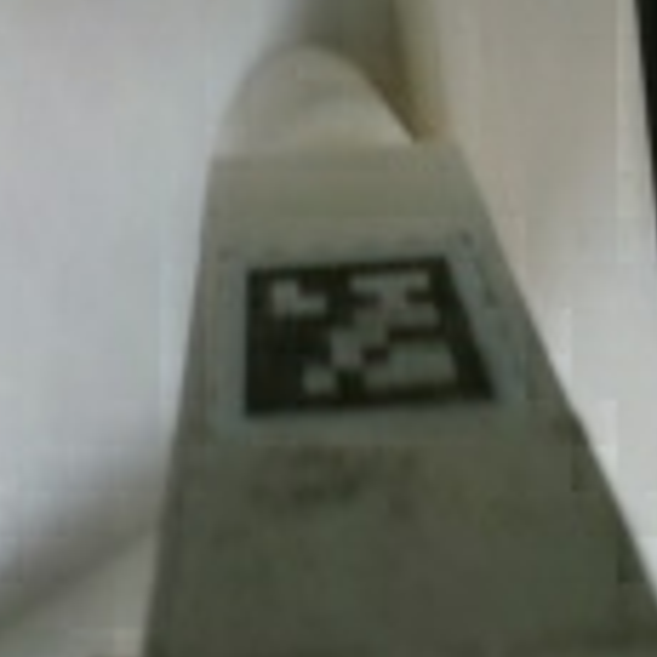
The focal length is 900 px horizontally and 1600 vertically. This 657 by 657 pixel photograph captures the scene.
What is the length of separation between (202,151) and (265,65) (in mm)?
13

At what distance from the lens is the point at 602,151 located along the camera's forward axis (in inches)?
4.94

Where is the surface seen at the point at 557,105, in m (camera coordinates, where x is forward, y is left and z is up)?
(0.123, -0.031, 0.017)

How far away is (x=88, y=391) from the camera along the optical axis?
0.482 ft

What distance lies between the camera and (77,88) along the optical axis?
0.138 metres

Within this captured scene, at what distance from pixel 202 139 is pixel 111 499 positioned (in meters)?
0.038

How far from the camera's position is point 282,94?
137mm

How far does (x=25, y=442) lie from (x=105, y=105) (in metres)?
0.034

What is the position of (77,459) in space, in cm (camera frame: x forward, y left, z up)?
(14.9, 4.2, -1.2)

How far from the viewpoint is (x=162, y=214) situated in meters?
0.144

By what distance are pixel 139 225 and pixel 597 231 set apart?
7.0 centimetres

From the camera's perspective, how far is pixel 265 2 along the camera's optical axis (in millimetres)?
141

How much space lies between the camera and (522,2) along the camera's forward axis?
0.120 meters

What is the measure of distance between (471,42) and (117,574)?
0.079 metres

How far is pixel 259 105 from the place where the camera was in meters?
0.139

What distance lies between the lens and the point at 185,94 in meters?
0.141

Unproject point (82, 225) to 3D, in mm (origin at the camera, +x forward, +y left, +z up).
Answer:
(142, 39, 9)
